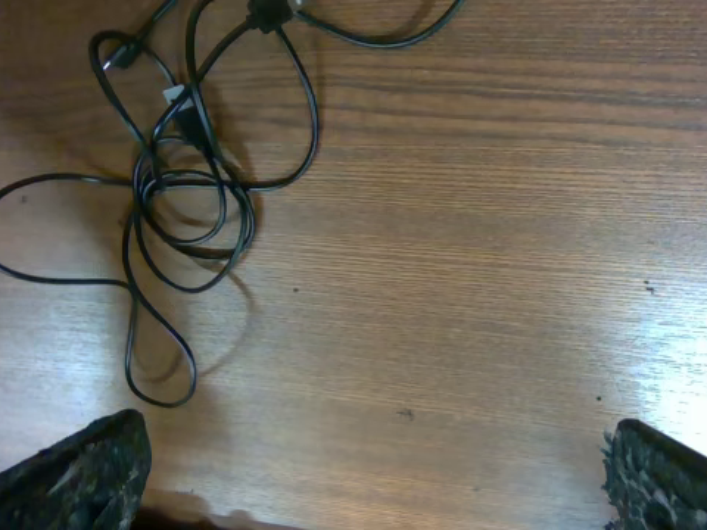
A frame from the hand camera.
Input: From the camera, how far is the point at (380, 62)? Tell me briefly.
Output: Somewhere near 238 mm.
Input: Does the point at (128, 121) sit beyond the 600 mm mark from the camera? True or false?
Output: False
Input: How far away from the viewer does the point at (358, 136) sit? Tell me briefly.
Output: The camera is 254 mm from the point at (358, 136).
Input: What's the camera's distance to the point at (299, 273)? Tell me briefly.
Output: Maybe 294 mm.
